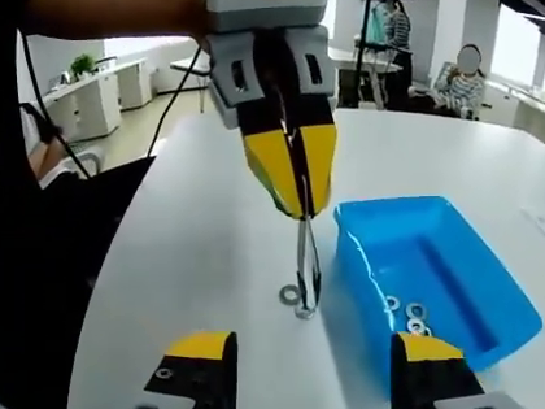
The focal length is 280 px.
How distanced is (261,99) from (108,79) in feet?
11.491

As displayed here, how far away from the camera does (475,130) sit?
60.1 centimetres

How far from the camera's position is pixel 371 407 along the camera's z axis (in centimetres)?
13.6

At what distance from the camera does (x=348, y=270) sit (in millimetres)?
217

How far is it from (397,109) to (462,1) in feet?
8.611

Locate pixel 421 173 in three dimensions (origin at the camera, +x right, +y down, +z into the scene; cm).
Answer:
(23.2, -5.1, 38.5)

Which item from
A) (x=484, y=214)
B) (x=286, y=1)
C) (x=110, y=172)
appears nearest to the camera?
(x=286, y=1)

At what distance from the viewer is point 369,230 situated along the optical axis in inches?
9.67

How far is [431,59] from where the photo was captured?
329.9cm

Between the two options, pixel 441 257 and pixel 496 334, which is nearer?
pixel 496 334

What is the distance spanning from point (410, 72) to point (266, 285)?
2.350 metres

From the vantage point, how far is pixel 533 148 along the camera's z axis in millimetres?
543

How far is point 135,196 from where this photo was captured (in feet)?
1.141

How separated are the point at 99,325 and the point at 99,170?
0.916m

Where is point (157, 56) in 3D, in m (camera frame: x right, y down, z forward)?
(-1.891, -2.293, 3.606)

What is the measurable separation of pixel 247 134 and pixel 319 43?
8.4cm

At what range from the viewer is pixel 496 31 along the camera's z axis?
8.275 ft

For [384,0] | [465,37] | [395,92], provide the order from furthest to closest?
[465,37] > [395,92] > [384,0]

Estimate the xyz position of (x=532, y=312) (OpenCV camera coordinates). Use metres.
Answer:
(0.182, 0.078, 0.117)

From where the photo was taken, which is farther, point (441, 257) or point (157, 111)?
point (157, 111)

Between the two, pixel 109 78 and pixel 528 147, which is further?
pixel 109 78

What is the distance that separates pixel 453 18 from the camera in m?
2.628

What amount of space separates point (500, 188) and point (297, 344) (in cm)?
42.3
